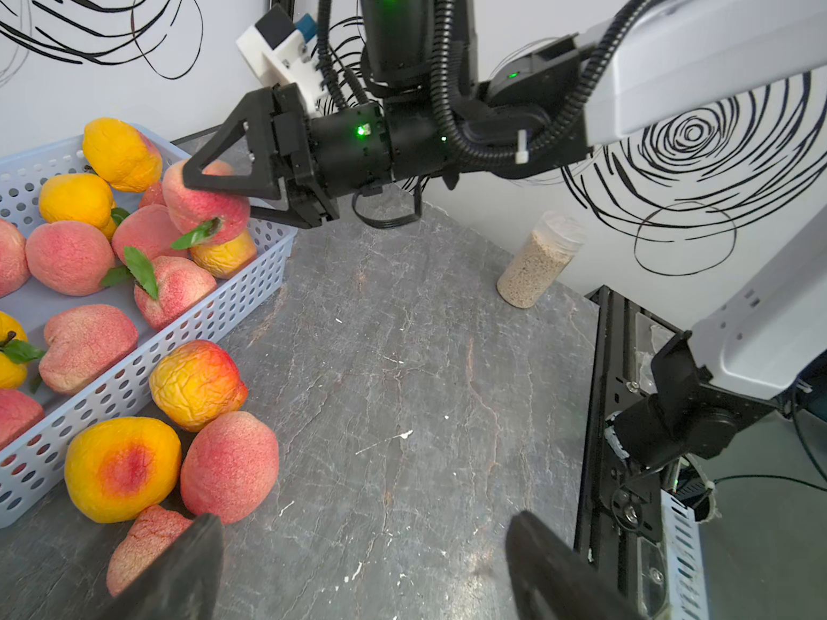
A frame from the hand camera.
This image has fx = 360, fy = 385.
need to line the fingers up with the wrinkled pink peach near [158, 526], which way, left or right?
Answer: left
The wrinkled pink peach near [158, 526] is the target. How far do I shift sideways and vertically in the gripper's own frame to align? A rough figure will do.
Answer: 13 centimetres left / 12 centimetres down
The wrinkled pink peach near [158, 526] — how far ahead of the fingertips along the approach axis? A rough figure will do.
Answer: 9 centimetres
